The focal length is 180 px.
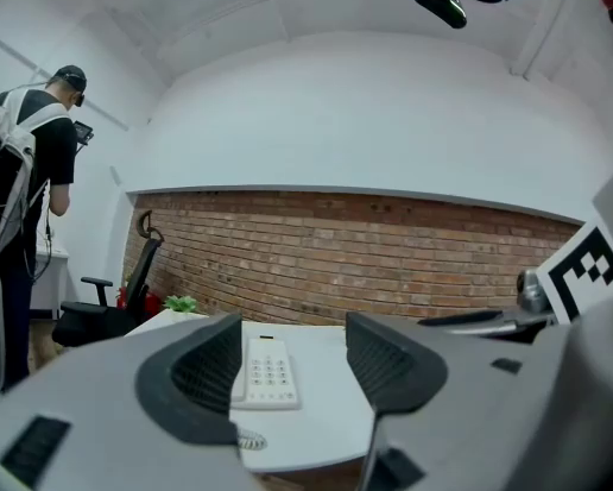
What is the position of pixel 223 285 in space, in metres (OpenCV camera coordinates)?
(-0.515, 0.263, 1.059)

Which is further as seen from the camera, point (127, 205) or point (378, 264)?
point (127, 205)

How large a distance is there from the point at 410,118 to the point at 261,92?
104.6 centimetres

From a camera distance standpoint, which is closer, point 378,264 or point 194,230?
point 378,264

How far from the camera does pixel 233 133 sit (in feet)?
3.385

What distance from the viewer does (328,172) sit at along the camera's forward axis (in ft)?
2.809

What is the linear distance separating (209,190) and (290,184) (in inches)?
27.77

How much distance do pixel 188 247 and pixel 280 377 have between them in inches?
46.68

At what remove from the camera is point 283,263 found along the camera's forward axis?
0.995 metres

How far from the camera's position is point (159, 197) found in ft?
4.353

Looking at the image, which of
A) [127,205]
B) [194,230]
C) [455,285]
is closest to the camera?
[455,285]

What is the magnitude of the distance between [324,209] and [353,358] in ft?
3.050

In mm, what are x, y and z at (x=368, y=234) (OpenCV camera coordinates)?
(327, -53, 917)

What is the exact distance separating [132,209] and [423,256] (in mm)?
2571

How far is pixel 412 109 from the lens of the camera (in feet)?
2.575

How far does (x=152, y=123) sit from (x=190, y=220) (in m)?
1.515

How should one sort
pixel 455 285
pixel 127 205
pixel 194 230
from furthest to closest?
pixel 127 205, pixel 194 230, pixel 455 285

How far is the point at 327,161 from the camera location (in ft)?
2.834

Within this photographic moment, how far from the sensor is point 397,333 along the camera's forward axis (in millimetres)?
69

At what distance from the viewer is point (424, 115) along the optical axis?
768 millimetres

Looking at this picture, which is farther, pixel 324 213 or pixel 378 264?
pixel 324 213

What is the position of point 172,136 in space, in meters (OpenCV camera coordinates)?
(-1.220, -0.984, 1.209)

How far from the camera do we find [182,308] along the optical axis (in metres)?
0.543
